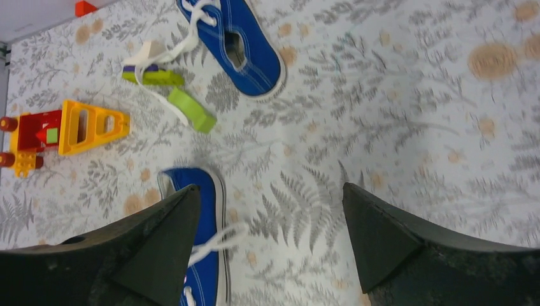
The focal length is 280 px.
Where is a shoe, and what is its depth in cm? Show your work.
Position in the image: (231, 34)
Opposite edges: (219, 62), (264, 34)
Span in the image = sqrt((264 - 219)^2 + (62 - 34)^2) = 53 px
Actual span: about 6.5 cm
Depth = focal length * actual span / span in the image = 280 * 6.5 / 53 = 34.3 cm
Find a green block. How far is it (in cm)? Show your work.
Position in the image: (201, 118)
Opposite edges: (170, 92), (211, 129)
Span in the image = sqrt((211 - 170)^2 + (129 - 92)^2) = 55 px
Actual span: about 7.9 cm
Depth = focal length * actual span / span in the image = 280 * 7.9 / 55 = 40.2 cm
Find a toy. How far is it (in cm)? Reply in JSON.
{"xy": [48, 130], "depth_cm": 48.1}
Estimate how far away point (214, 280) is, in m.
0.332
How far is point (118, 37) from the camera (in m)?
0.483
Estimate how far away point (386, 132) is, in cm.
30.3
